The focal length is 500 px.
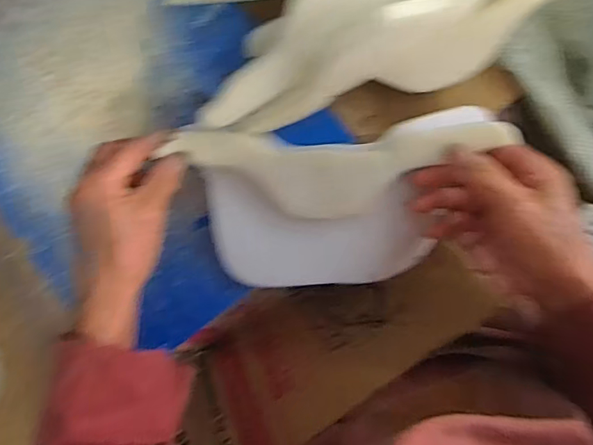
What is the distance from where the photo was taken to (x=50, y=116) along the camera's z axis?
44.2 centimetres

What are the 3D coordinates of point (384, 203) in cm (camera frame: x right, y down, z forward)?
(7.0, -1.6, 40.0)

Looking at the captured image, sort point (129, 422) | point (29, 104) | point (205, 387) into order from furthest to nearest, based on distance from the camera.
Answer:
point (205, 387) → point (29, 104) → point (129, 422)

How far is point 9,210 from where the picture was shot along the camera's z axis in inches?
18.21

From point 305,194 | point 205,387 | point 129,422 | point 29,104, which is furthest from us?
point 205,387

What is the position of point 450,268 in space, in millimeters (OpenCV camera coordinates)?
(141, 41, 470)

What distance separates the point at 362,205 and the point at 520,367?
0.574ft

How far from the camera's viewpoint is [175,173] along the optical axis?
15.28 inches

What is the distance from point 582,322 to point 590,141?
0.532ft

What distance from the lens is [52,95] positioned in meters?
0.437

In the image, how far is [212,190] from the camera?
0.418 metres

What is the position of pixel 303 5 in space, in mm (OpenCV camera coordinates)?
(5, -143, 317)

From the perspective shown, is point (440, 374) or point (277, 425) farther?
point (277, 425)

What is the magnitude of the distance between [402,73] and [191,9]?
18.7 cm

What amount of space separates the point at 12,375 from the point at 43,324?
5.8 centimetres

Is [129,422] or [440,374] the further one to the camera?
[440,374]

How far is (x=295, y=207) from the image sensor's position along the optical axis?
0.406 meters

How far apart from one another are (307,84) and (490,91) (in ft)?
0.502

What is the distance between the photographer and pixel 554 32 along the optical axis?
48.1cm

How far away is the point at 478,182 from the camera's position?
1.157ft

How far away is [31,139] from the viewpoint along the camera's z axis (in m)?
0.450

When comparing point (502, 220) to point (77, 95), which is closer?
point (502, 220)

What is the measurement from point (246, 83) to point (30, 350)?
0.324 meters
